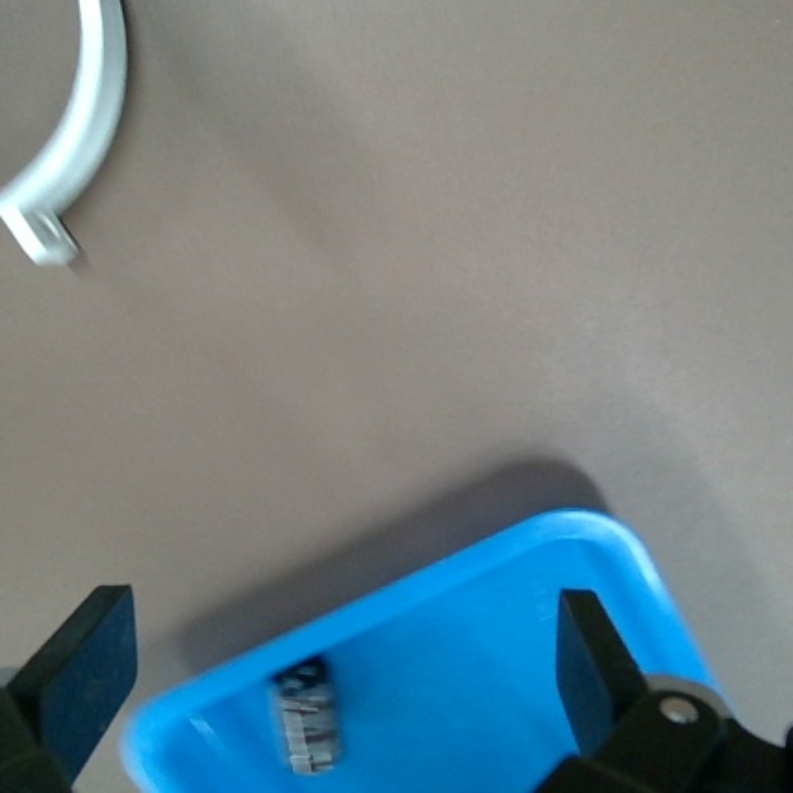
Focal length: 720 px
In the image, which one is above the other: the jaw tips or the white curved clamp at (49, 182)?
The white curved clamp at (49, 182).

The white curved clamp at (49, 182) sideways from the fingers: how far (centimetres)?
Left by 12.0 cm.

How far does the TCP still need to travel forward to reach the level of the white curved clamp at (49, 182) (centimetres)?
Approximately 11.7 cm.

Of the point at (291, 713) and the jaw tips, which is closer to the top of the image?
The jaw tips.

